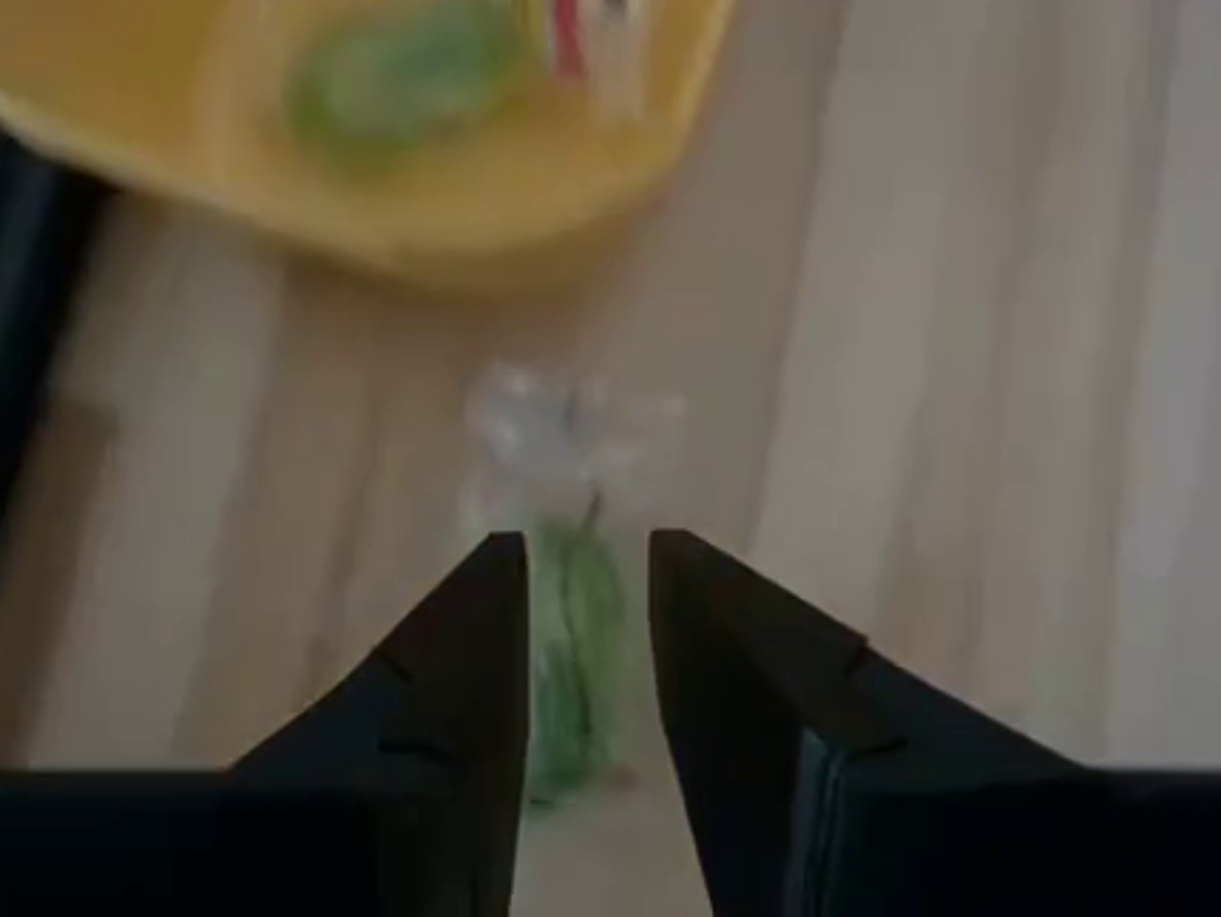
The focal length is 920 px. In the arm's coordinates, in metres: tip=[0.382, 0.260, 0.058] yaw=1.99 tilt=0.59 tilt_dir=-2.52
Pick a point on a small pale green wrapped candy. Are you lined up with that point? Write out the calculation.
Small pale green wrapped candy: at (566, 586)
Going straight down, the gripper lands at: (590, 588)
Error right in the image ≈ -0.004 m
Error up in the image ≈ 0.001 m
Image right, in the arm's axes = (cos(yaw), sin(yaw)) = (cos(1.99), sin(1.99)) = (-0.407, 0.913)
Image up, in the arm's axes = (-sin(yaw), cos(yaw)) = (-0.913, -0.407)
Move = error right · image right + error up · image up = -0.004 · (-0.407, 0.913) + 0.001 · (-0.913, -0.407) = (0.001, -0.004) m
Target = tip + move = (0.382, 0.260) + (0.001, -0.004) = (0.383, 0.256) m
Distance to move = √(0.001² + (-0.004)²) = 0.004 m
Lined up (within 0.02 m)? 0.004 < 0.02, so yes
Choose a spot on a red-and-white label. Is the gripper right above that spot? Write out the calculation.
Red-and-white label: at (589, 15)
Going straight down, the gripper lands at: (590, 588)
Error right in the image ≈ 0.002 m
Error up in the image ≈ 0.105 m
Image right, in the arm's axes = (cos(yaw), sin(yaw)) = (cos(1.99), sin(1.99)) = (-0.407, 0.913)
Image up, in the arm's axes = (-sin(yaw), cos(yaw)) = (-0.913, -0.407)
Move = error right · image right + error up · image up = 0.002 · (-0.407, 0.913) + 0.105 · (-0.913, -0.407) = (-0.097, -0.041) m
Target = tip + move = (0.382, 0.260) + (-0.097, -0.041) = (0.285, 0.219) m
Distance to move = √((-0.097)² + (-0.041)²) = 0.105 m
Lined up (within 0.02 m)? 0.105 ≥ 0.02, so no
